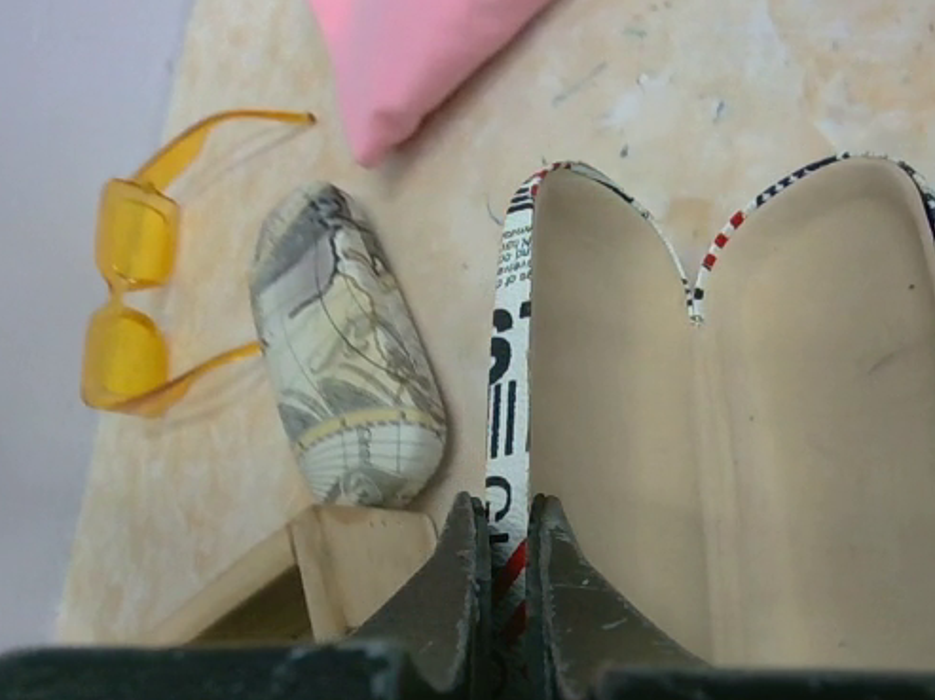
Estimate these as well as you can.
The width across the patterned case at (357, 393) works out to 6.0 cm.
